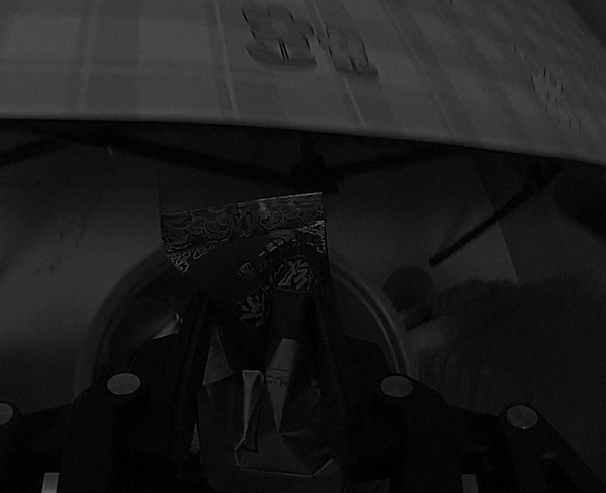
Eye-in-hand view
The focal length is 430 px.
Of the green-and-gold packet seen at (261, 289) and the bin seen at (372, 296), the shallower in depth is the green-and-gold packet.
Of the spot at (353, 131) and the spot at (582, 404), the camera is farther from the spot at (582, 404).
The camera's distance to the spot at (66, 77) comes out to 5.8 inches.
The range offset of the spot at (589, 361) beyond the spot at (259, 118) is 3.8 inches.
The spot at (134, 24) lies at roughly 6.9 inches from the camera.
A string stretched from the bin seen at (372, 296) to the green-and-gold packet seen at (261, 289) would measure 9.6 inches.
